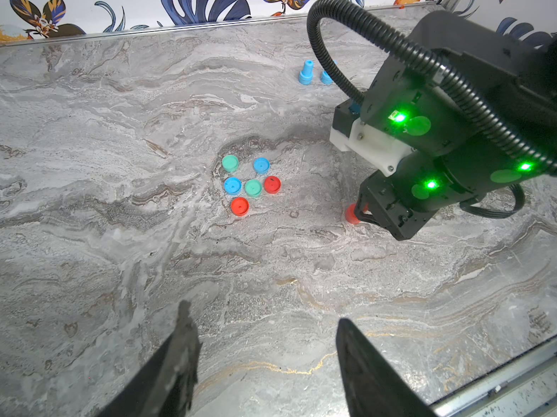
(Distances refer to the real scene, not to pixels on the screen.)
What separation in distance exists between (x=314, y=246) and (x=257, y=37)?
0.460 metres

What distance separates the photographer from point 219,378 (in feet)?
0.882

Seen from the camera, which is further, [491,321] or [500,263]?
[500,263]

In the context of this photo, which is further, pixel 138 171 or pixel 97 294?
pixel 138 171

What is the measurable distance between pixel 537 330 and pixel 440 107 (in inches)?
14.54

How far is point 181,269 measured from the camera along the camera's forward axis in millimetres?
306

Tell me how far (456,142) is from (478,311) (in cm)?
28.8

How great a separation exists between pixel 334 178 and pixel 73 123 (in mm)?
439

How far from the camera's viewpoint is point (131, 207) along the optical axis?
0.330 metres

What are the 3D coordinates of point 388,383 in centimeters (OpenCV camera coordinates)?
(3.0, 4.5, 6.9)

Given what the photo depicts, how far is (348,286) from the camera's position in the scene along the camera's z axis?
12.90 inches

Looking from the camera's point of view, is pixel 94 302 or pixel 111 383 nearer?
pixel 111 383

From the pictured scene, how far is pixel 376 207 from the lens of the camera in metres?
0.255

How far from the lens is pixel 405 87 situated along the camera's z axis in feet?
0.504

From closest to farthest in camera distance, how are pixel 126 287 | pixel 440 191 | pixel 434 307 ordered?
pixel 440 191 < pixel 126 287 < pixel 434 307

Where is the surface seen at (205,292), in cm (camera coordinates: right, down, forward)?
(-9.2, 9.8, 30.0)

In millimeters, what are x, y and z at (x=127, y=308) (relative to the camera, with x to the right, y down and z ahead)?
(-180, 112, 281)

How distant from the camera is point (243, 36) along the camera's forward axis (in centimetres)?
51.9

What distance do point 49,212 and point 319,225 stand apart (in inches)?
14.78

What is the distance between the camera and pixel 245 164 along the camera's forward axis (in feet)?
1.259

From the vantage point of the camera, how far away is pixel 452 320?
1.079 ft

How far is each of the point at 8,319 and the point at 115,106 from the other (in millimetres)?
317

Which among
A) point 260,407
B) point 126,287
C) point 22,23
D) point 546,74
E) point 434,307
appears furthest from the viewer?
point 22,23
